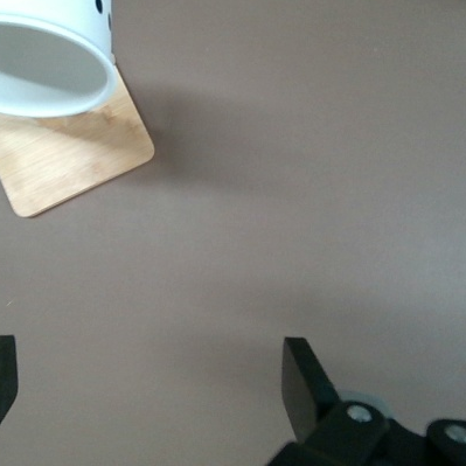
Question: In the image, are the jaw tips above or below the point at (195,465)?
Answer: above

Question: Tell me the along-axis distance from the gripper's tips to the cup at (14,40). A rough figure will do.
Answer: around 9 cm

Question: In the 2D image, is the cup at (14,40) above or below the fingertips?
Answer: above

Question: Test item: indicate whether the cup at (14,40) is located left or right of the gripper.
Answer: left

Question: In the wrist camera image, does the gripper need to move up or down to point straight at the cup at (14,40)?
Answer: up

